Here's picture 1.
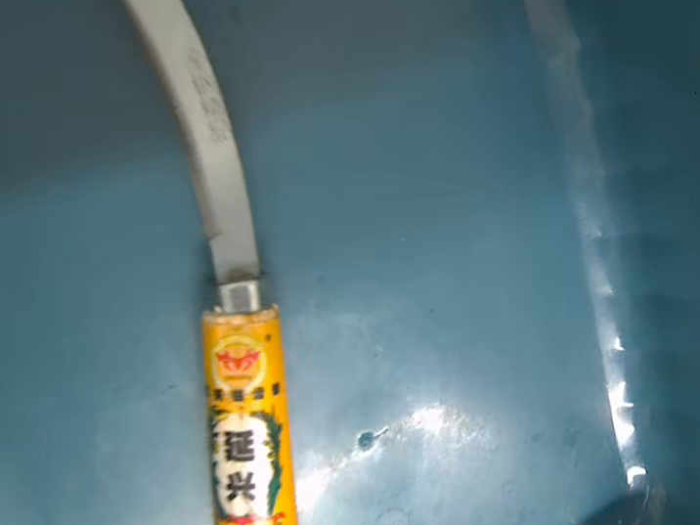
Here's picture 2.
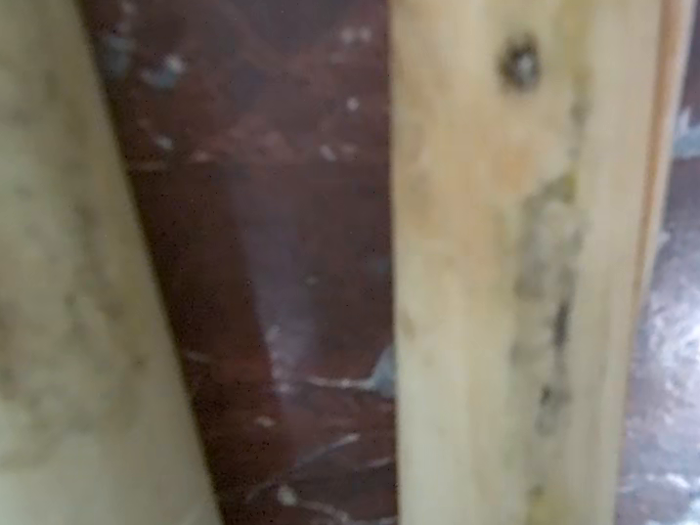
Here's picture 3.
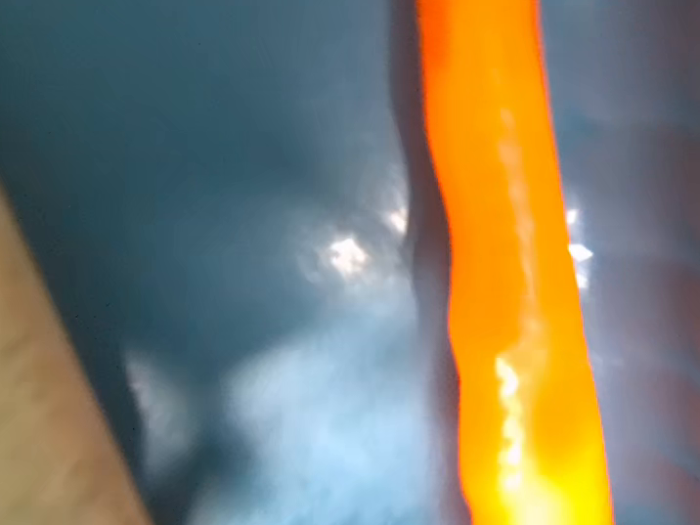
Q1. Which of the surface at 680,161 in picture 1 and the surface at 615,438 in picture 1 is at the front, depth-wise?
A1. Depth-wise, of the surface at 680,161 in picture 1 and the surface at 615,438 in picture 1, the nearer is the surface at 680,161 in picture 1.

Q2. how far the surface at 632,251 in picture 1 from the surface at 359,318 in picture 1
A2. The surface at 359,318 in picture 1 lies at a distance from the surface at 632,251 in picture 1 of about 10.4 cm.

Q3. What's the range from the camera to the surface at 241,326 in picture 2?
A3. The surface at 241,326 in picture 2 has a depth from the camera of 8.0 cm.

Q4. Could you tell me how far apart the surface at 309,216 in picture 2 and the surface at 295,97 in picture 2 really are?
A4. The distance from the surface at 309,216 in picture 2 to the surface at 295,97 in picture 2 is 1.2 cm.

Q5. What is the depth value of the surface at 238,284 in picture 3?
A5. From the lens, the surface at 238,284 in picture 3 is about 9.8 cm away.

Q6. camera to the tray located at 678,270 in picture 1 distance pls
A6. From where the picture was taken, the tray located at 678,270 in picture 1 is about 21.2 cm away.

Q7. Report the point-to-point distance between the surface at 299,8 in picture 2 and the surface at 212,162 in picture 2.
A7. As the crow flies, the surface at 299,8 in picture 2 to the surface at 212,162 in picture 2 is 1.8 cm.

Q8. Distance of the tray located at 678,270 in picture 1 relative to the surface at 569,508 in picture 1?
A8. The distance from the surface at 569,508 in picture 1 to the tray located at 678,270 in picture 1 is 9.9 cm.

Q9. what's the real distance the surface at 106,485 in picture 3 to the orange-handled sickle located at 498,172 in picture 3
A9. Going straight from the surface at 106,485 in picture 3 to the orange-handled sickle located at 498,172 in picture 3 covers 5.9 cm.

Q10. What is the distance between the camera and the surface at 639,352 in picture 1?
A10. The depth of the surface at 639,352 in picture 1 is 24.0 cm.

